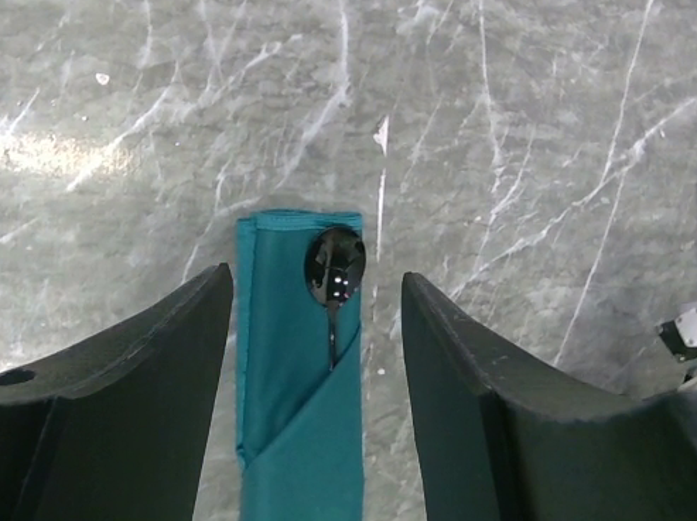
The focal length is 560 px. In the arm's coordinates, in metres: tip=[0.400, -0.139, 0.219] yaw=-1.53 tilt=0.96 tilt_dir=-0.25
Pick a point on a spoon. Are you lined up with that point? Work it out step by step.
Spoon: at (334, 259)
Where the gripper would land if lowered straight down: (204, 249)
Gap right in the image ~ 0.075 m
Gap up in the image ~ -0.005 m
Image right, in the arm's axes = (cos(yaw), sin(yaw)) = (cos(-1.53), sin(-1.53)) = (0.041, -0.999)
Image up, in the arm's axes = (-sin(yaw), cos(yaw)) = (0.999, 0.041)
Move = gap right * image right + gap up * image up = 0.075 * (0.041, -0.999) + (-0.005) * (0.999, 0.041) = (-0.002, -0.075) m
New position = tip + move = (0.400, -0.139) + (-0.002, -0.075) = (0.398, -0.214) m
Distance to move = sqrt((-0.002)**2 + (-0.075)**2) = 0.075 m
Lined up (within 0.02 m)? 0.075 >= 0.02, so no
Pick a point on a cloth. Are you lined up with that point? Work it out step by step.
Cloth: at (297, 407)
Where the gripper would land if lowered straight down: (204, 249)
Gap right in the image ~ 0.055 m
Gap up in the image ~ -0.096 m
Image right, in the arm's axes = (cos(yaw), sin(yaw)) = (cos(-1.53), sin(-1.53)) = (0.041, -0.999)
Image up, in the arm's axes = (-sin(yaw), cos(yaw)) = (0.999, 0.041)
Move = gap right * image right + gap up * image up = 0.055 * (0.041, -0.999) + (-0.096) * (0.999, 0.041) = (-0.094, -0.059) m
New position = tip + move = (0.400, -0.139) + (-0.094, -0.059) = (0.306, -0.198) m
Distance to move = sqrt((-0.094)**2 + (-0.059)**2) = 0.111 m
Lined up (within 0.02 m)? 0.111 >= 0.02, so no
